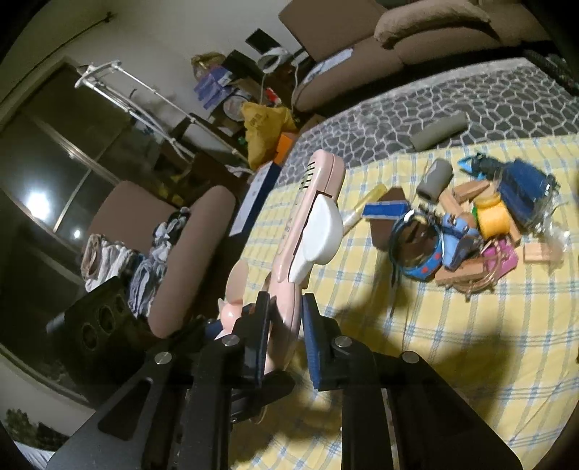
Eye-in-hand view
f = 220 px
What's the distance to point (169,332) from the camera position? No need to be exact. Roughly 74 cm.
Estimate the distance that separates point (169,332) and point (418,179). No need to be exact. Roughly 91 cm.
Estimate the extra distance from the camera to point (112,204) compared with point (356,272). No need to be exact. Roughly 83 cm.
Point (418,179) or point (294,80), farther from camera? Point (294,80).
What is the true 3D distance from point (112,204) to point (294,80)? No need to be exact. Roughly 132 cm.
